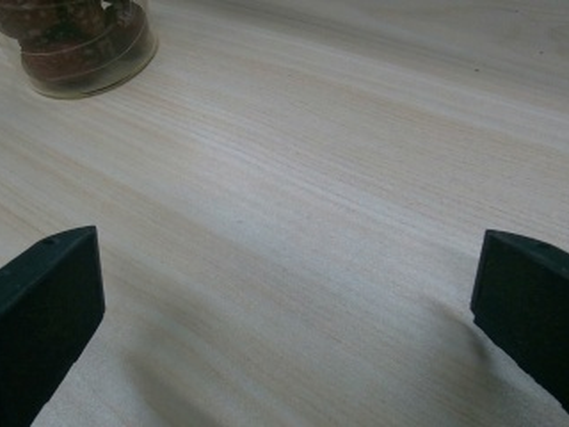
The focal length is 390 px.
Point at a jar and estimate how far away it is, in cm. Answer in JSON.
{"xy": [80, 43], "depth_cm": 14.9}
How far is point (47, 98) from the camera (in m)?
0.169
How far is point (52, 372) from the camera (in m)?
0.066
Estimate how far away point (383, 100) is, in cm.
14.8
